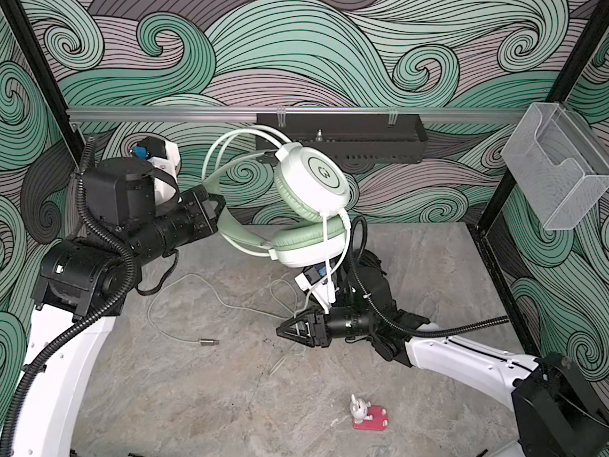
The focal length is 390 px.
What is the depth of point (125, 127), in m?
1.03
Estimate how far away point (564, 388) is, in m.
0.49
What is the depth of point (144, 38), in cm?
86.5
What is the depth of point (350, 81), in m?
0.94
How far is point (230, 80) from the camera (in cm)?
94.3
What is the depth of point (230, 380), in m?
0.91
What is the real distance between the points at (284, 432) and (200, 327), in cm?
34.1
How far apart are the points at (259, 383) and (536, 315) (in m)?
0.76
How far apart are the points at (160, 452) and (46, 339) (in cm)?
54.5
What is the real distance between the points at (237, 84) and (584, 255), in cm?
90.3
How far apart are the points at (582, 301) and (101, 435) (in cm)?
111.6
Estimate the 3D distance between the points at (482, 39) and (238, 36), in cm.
54.7
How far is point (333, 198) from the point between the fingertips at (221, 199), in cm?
20.9
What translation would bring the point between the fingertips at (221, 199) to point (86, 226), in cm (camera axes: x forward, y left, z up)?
-18.9, 11.5, -5.7
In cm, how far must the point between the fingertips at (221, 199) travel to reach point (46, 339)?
31.7
